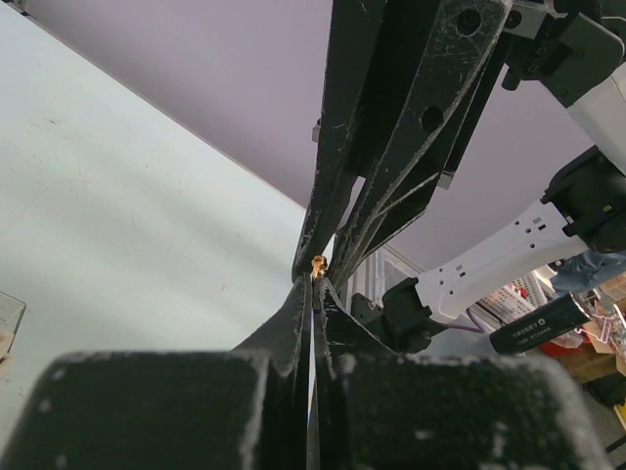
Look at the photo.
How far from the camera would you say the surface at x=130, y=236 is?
468 mm

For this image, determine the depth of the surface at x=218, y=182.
635 mm

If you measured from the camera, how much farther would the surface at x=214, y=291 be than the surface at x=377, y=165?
346 mm

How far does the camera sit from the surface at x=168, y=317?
434 mm

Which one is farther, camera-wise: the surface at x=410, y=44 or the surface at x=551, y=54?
the surface at x=551, y=54

